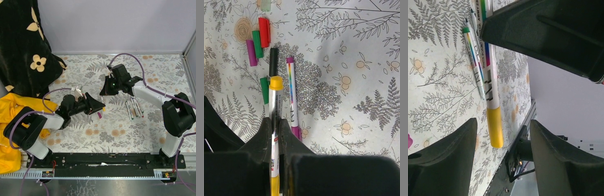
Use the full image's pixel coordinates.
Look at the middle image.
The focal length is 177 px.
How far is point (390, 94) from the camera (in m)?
0.192
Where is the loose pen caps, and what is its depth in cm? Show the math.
Location: (258, 42)
Edge pixels: (255, 30), (260, 58)
Size in pixels = sqrt((260 - 255)^2 + (58 - 30)^2) = 28 px
True size ≈ 4.0 cm
Depth = focal length * true size / size in pixels = 177 * 4.0 / 28 = 25.3 cm
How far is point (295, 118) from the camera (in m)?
0.257
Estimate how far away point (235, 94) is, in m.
0.328
